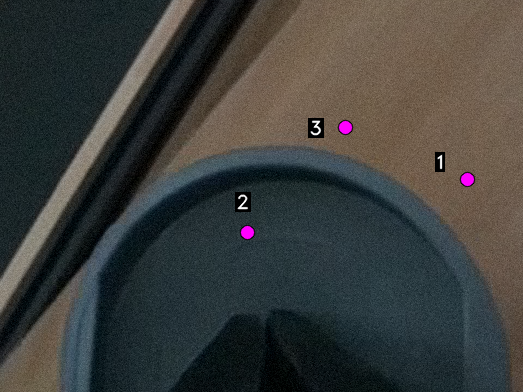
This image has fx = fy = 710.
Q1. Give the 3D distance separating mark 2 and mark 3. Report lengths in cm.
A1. I'd say 6.9 cm.

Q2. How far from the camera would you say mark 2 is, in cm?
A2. It's roughly 11.4 cm from the lens.

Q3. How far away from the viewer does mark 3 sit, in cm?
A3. 17.6 cm from the camera.

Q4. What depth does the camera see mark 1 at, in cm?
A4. Its depth is about 16.7 cm.

